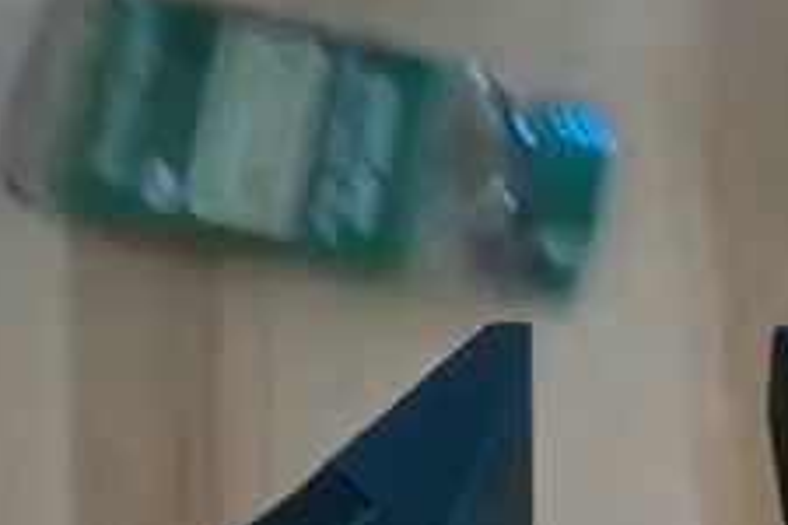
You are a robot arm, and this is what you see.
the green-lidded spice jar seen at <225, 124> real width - 4.1 centimetres
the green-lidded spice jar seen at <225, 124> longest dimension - 10.8 centimetres
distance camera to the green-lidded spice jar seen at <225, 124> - 20.3 centimetres
